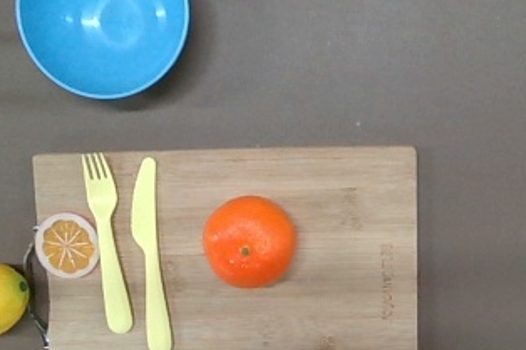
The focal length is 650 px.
Which would take fewer copies to span the length of a table: the orange at <250, 235> or the cutting board at <320, 342>? Return JSON. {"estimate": "the cutting board"}
Is it a mistake to try to cover the cutting board at <320, 342> with a cloth cut exactly to the outline of the orange at <250, 235>? Return JSON. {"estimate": "yes"}
